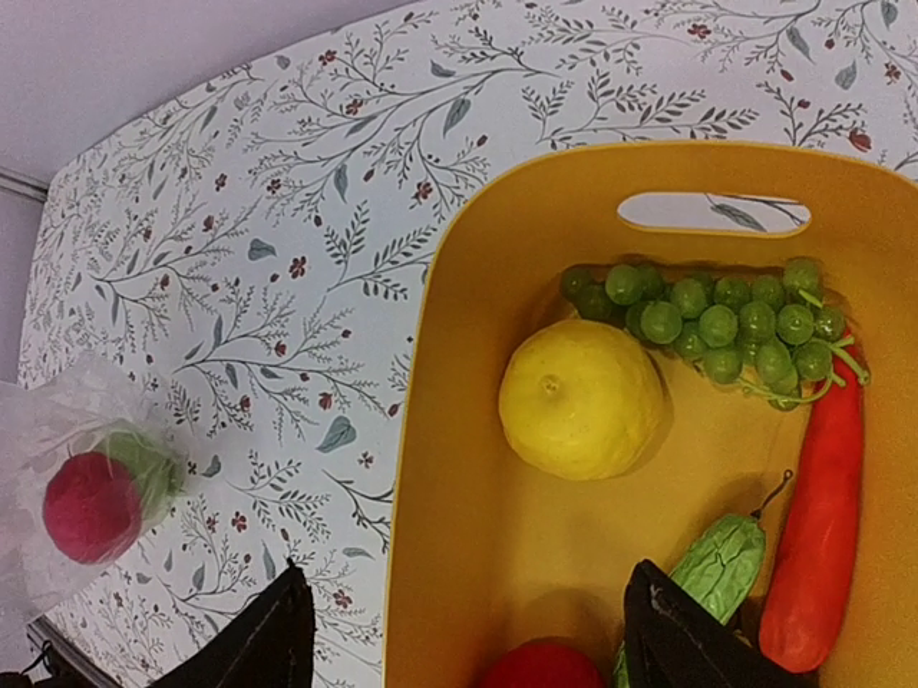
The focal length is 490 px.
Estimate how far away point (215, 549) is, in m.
0.341
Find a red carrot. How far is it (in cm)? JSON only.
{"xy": [814, 565], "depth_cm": 17.2}
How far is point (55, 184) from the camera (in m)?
0.572
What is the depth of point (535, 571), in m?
0.251
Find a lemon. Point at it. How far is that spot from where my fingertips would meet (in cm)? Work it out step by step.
Where the fingertips would meet: at (467, 591), depth ≈ 9.3 cm
Lemon: at (581, 390), depth ≈ 18.6 cm
Ahead = object depth - fingertip depth = 18.6 - 9.3 = 9.3 cm
Right of the fingertips ≈ 4.5 cm
Down from the fingertips ≈ -3.3 cm
Total distance = √(ahead² + right² + down²) = √(9.3² + 4.5² + (-3.3)²) = 10.8 cm
